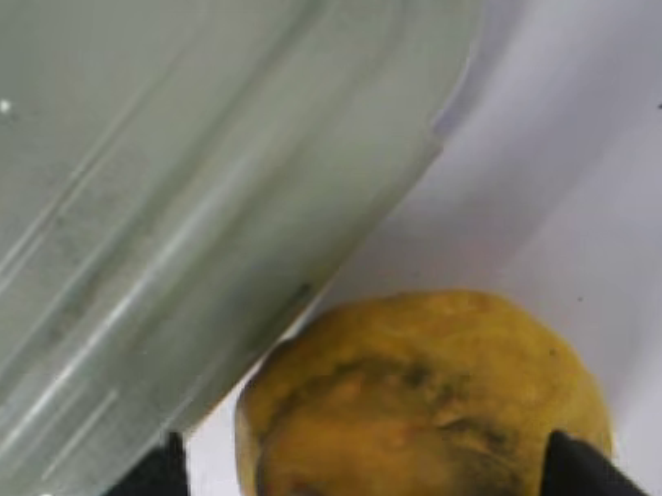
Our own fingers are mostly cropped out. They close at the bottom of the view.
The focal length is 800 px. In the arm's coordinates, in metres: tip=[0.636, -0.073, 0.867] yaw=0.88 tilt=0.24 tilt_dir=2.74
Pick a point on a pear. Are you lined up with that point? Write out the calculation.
Pear: pixel (416, 467)
Spot straight below the gripper: (364, 492)
Error right in the image ≈ 0.009 m
Error up in the image ≈ 0.003 m
Image right, in the arm's axes = (cos(yaw), sin(yaw)) = (cos(0.88), sin(0.88)) = (0.637, 0.771)
Image up, in the arm's axes = (-sin(yaw), cos(yaw)) = (-0.771, 0.637)
Move = error right × image right + error up × image up = 0.009 × (0.637, 0.771) + 0.003 × (-0.771, 0.637) = (0.003, 0.009) m
Target = tip + move = (0.636, -0.073) + (0.003, 0.009) = (0.639, -0.064) m
Distance to move = √(0.003² + 0.009²) = 0.009 m
Lined up (within 0.02 m)? 0.009 < 0.02, so yes
